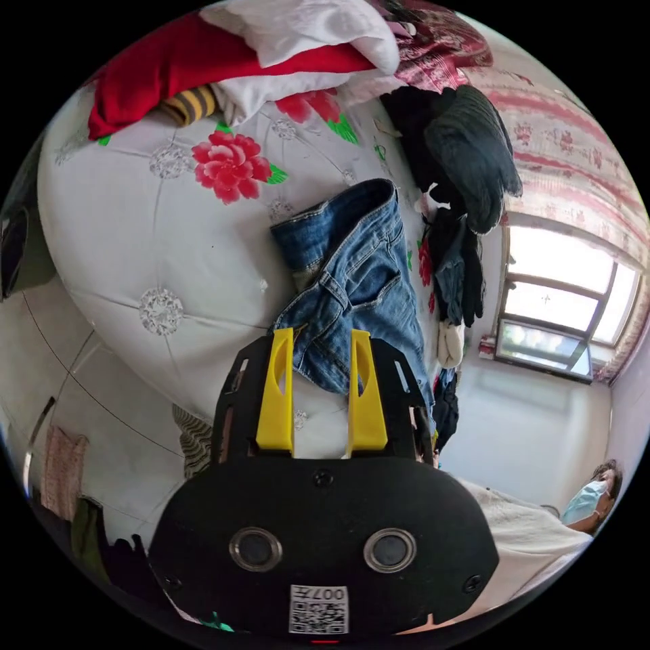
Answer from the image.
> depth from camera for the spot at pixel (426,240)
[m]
Roughly 0.499 m
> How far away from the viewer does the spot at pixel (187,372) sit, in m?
Roughly 0.136 m
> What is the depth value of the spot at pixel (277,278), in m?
Roughly 0.186 m
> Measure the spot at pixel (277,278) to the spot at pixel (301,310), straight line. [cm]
Roughly 4.2 cm
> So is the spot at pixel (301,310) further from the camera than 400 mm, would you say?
No
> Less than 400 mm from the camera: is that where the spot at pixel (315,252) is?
Yes
